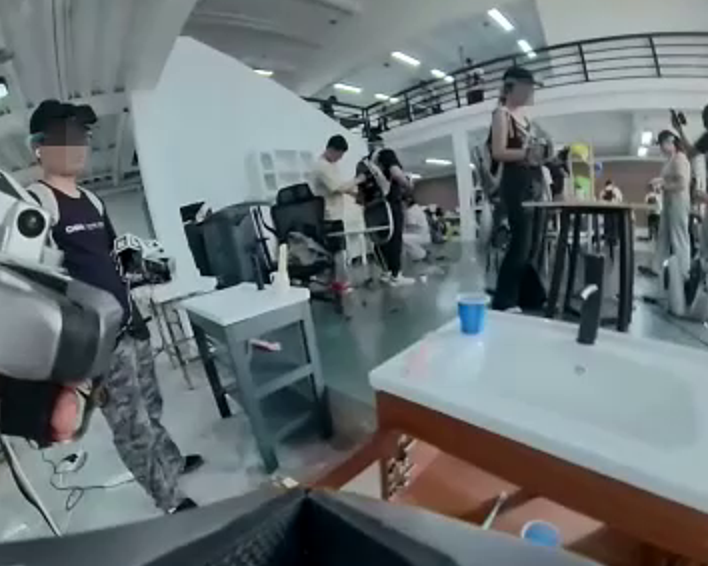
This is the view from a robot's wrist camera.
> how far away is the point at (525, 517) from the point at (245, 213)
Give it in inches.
109.0 inches
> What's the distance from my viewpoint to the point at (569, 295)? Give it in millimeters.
1895 millimeters
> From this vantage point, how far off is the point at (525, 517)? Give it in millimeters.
497 millimeters
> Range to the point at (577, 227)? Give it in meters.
1.732 meters
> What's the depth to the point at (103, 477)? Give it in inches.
43.2 inches
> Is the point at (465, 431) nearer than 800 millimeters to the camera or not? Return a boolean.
True
